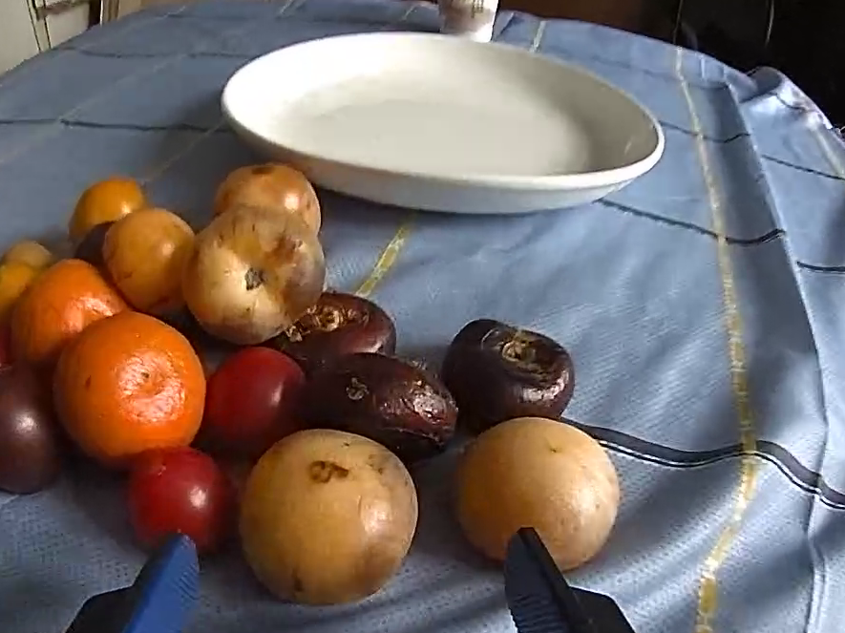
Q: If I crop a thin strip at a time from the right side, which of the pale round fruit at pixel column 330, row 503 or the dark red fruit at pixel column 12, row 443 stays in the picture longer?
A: the dark red fruit
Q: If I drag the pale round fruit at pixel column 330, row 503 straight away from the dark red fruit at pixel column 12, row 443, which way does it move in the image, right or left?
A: right
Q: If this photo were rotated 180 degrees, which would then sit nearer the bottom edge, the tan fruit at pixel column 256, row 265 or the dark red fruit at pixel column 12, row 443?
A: the tan fruit
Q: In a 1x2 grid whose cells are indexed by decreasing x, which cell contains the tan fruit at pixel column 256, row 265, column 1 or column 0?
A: column 1
